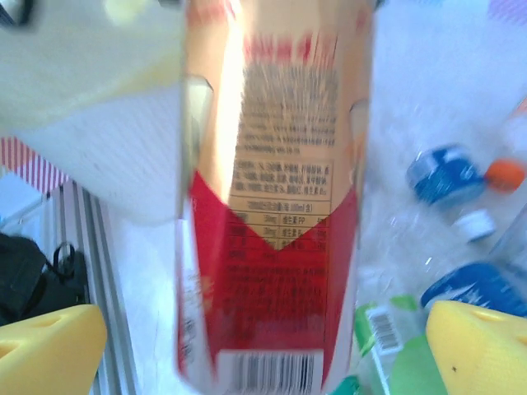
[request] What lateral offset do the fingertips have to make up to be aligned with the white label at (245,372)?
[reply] 0.6 cm left.
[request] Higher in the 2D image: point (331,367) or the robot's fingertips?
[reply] In the 2D image, the robot's fingertips appear higher than point (331,367).
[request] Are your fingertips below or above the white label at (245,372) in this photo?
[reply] The fingertips appear above the white label at (245,372) in the photo.
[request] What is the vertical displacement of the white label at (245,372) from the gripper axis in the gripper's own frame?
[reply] 1.7 cm down relative to the gripper axis.
